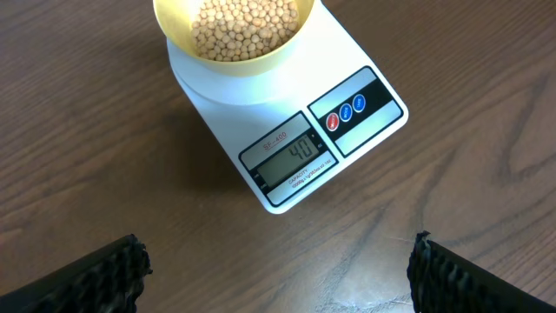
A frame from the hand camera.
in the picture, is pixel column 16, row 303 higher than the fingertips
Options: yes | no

no

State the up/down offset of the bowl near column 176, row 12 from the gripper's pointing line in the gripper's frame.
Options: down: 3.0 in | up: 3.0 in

up: 3.0 in

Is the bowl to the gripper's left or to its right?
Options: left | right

left

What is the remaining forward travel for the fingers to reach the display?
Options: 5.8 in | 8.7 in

5.8 in

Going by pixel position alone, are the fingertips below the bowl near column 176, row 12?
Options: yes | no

yes

